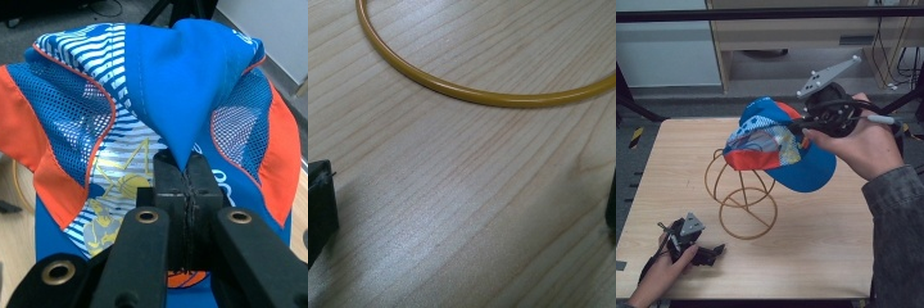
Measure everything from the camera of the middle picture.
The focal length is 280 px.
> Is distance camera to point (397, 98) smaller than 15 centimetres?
Yes.
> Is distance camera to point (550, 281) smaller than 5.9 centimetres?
No.
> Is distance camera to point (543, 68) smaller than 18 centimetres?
Yes.
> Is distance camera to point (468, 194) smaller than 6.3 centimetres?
No.
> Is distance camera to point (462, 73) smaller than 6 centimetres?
No.
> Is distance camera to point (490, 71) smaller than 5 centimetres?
No.
